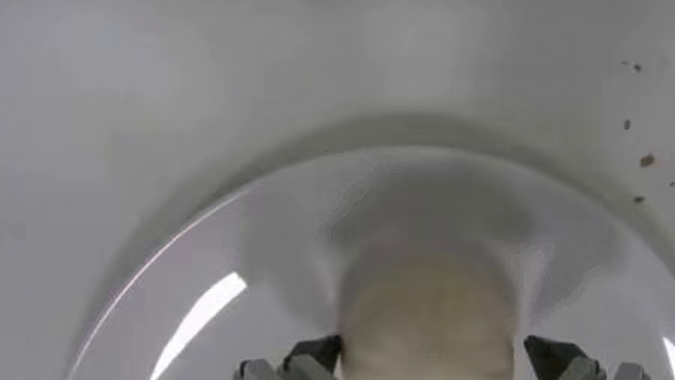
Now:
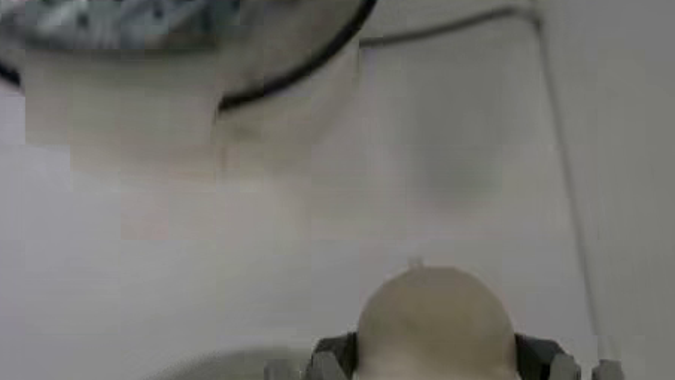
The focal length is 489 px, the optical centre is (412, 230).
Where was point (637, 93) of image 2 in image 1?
out of view
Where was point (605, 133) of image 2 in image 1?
out of view
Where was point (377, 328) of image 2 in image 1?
moved
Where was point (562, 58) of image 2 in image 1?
out of view
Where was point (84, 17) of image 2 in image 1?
out of view
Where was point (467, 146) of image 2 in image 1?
out of view
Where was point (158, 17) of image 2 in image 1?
out of view
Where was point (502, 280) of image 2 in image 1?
out of view
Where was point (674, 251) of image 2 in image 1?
out of view
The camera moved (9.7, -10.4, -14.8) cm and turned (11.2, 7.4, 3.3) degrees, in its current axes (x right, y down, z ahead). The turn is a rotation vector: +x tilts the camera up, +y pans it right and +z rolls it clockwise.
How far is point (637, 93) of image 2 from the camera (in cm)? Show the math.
Match in image 1: out of view, so can't triangulate
Estimated depth ≈ 39.3 cm
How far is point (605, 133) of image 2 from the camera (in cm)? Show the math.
Match in image 1: out of view, so can't triangulate
Estimated depth ≈ 43.5 cm
